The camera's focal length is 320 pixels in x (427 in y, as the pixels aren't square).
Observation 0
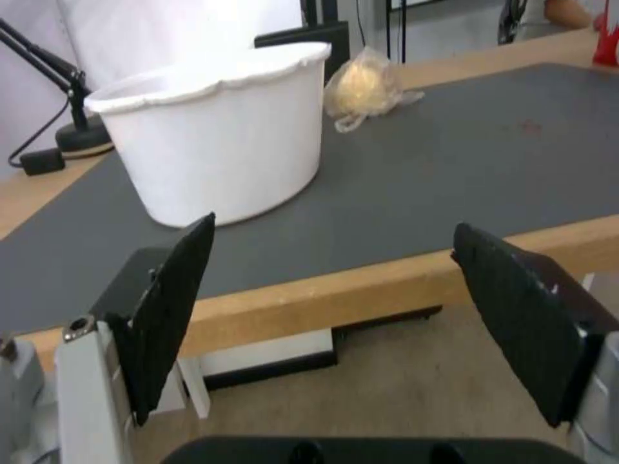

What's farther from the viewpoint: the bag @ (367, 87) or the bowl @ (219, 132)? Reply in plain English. Farther: the bag
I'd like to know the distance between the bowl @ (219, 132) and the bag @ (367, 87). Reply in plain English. Close to 27 centimetres.
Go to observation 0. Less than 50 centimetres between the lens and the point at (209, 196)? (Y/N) Y
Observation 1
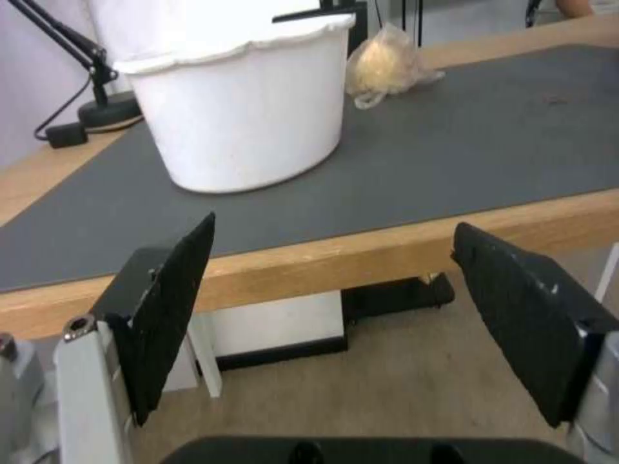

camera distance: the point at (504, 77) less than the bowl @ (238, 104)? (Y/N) N
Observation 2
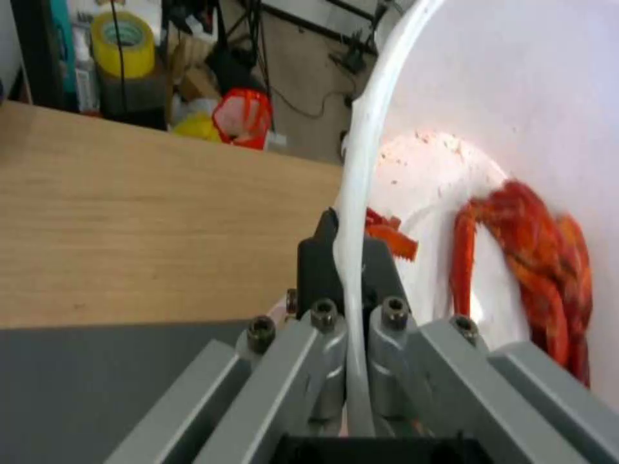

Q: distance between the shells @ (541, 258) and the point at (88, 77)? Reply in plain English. Just about 84 centimetres.
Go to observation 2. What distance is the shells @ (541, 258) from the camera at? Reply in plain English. That's 20 centimetres.
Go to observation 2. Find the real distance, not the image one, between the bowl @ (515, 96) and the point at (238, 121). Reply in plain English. Close to 146 centimetres.
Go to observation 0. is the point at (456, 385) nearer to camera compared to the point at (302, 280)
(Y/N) N
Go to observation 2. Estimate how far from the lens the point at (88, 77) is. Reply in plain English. The camera is 68 centimetres from the point at (88, 77).
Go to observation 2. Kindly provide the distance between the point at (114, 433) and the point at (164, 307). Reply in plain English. It comes to 11 centimetres.
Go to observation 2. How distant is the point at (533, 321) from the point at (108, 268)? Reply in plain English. It's about 43 centimetres.
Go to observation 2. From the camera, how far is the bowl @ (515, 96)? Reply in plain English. About 21 centimetres from the camera.
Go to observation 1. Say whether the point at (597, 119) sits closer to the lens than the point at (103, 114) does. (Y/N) Y
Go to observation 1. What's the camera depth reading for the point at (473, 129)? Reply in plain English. The camera is 32 centimetres from the point at (473, 129).
